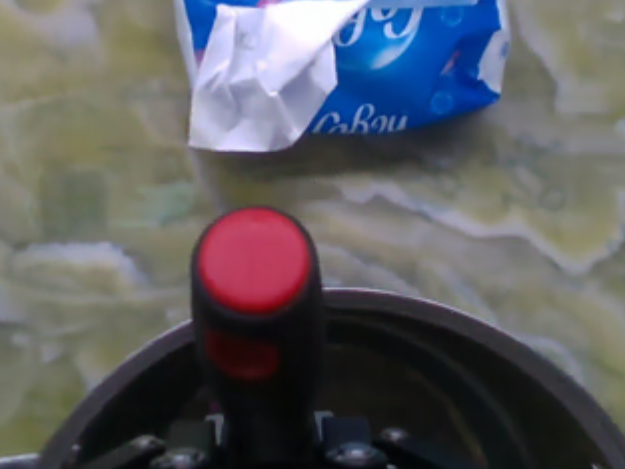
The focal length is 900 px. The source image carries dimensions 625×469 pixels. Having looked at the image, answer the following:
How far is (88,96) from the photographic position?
0.426 m

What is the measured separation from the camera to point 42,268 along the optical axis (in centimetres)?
43.0

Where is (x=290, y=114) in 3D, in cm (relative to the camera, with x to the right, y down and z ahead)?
(-0.9, -5.2, 38.8)

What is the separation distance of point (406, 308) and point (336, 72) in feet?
0.413

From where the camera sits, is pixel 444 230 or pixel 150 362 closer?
pixel 150 362

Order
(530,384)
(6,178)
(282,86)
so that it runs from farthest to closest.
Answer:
(6,178) > (282,86) > (530,384)

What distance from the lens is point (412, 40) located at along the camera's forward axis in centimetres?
38.6

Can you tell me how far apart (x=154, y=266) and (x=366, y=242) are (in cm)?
10.3

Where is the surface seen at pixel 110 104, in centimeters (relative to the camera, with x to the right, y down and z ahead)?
(-9.7, -6.2, 42.7)

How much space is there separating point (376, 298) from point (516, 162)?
0.521 ft

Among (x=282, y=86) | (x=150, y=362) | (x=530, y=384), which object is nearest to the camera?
(x=150, y=362)

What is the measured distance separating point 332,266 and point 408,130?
0.075 m

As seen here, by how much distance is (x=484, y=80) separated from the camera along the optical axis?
0.405 meters

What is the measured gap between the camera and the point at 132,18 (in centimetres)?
42.5

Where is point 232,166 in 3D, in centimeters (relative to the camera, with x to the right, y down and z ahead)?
(-3.9, -3.3, 43.3)

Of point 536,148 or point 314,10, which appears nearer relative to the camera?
point 314,10

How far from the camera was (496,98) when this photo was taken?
16.24 inches

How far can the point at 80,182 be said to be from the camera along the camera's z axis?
42.9 centimetres

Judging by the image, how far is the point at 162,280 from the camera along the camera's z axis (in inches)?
17.09

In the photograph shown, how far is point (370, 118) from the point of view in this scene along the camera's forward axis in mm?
409

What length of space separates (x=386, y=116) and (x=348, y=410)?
0.138 m

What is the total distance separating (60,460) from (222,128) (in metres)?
0.162

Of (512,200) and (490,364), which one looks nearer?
(490,364)
